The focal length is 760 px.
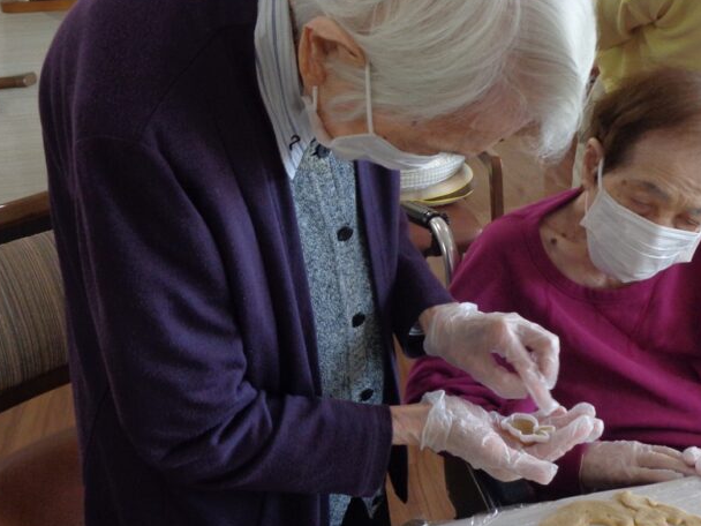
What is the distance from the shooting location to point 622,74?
1801mm

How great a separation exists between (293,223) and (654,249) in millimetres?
634

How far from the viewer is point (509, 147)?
97cm

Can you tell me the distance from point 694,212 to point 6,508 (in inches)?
50.2

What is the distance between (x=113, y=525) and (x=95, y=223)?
49 cm

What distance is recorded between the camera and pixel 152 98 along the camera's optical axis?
704 mm

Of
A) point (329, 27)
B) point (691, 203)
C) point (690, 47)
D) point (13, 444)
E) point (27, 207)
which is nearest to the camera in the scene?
point (329, 27)

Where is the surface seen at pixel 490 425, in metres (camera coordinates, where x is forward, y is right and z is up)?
(0.96, 0.18, -0.21)

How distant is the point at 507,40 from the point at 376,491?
523 millimetres

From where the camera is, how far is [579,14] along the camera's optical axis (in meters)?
0.67

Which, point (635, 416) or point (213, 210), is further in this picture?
point (635, 416)

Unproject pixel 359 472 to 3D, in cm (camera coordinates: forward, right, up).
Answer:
(85, 1, -23)

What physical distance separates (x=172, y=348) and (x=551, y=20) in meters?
0.47

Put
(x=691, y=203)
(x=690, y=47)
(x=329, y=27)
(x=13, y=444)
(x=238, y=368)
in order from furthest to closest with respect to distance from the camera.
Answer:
(x=13, y=444)
(x=690, y=47)
(x=691, y=203)
(x=238, y=368)
(x=329, y=27)

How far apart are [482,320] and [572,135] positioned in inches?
12.8

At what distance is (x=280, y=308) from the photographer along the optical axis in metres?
0.84

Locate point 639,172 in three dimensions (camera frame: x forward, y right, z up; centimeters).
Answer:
(117, 46, 14)

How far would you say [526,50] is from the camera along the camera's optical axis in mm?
663

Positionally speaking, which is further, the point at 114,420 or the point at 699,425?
the point at 699,425

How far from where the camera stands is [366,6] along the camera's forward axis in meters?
0.66

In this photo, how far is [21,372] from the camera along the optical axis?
1.45m

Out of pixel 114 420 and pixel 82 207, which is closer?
pixel 82 207

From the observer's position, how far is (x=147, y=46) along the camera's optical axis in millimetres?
713
